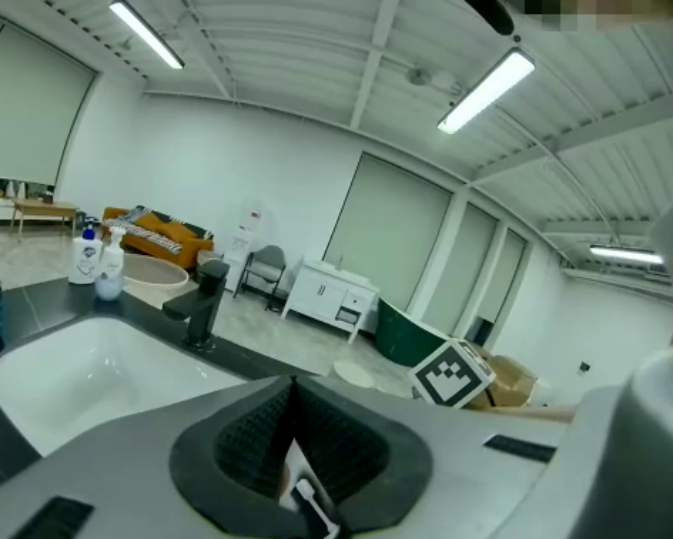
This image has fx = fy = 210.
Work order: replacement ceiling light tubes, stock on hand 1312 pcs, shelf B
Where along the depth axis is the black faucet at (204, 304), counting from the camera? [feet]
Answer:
It's about 1.1 feet away.
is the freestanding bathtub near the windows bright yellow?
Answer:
No, the bathtub is dark green.
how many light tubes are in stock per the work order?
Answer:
1312 pcs
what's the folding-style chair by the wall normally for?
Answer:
Sitting on
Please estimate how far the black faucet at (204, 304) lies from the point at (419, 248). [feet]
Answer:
I'd say 11.7 feet.
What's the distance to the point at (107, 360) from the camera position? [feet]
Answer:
The depth is 0.9 feet.
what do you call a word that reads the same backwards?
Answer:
A palindrome
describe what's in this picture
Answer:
A wide-angle gripper view of a bright white room with a sink in the foreground, and a sofa, a chair, a cabinet and a bathtub farther back.
